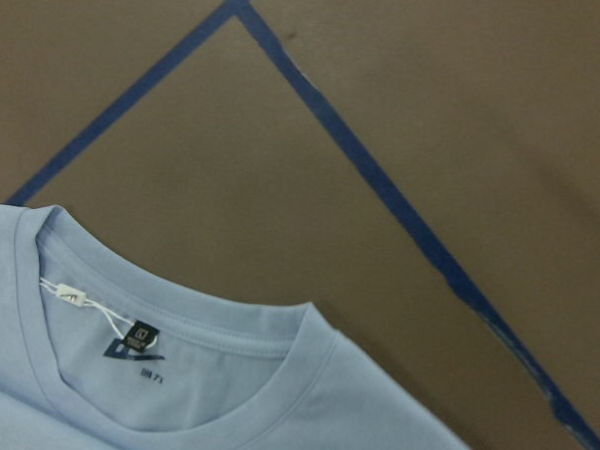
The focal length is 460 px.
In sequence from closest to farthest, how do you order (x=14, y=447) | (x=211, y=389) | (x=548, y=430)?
(x=548, y=430), (x=211, y=389), (x=14, y=447)

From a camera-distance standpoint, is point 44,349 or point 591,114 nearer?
point 591,114

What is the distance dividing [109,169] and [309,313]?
0.140m

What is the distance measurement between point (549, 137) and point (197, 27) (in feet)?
0.629

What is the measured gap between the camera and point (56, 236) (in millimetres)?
263

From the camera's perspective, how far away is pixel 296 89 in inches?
9.49

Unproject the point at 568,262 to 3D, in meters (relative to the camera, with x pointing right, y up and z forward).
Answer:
(0.119, -0.017, 0.204)

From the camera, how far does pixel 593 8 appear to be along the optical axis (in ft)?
0.693

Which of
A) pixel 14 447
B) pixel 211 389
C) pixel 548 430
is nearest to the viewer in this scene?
pixel 548 430

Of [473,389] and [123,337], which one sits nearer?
[473,389]

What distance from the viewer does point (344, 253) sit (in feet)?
0.746

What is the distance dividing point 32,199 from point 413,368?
0.235 meters

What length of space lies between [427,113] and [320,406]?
15.2 centimetres

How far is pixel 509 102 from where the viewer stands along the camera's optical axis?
0.708 feet

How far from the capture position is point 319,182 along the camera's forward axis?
0.234 metres

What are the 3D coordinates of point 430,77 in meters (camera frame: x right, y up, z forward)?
(0.064, 0.072, 0.225)

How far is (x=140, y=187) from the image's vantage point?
258 mm

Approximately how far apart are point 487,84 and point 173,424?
0.232 metres

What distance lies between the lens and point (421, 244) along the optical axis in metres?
0.219

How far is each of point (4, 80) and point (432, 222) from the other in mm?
272

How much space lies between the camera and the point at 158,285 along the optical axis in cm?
24.9

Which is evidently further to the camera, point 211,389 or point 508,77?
point 211,389

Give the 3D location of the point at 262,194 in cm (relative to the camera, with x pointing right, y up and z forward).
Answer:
(-2.0, 1.6, 24.0)
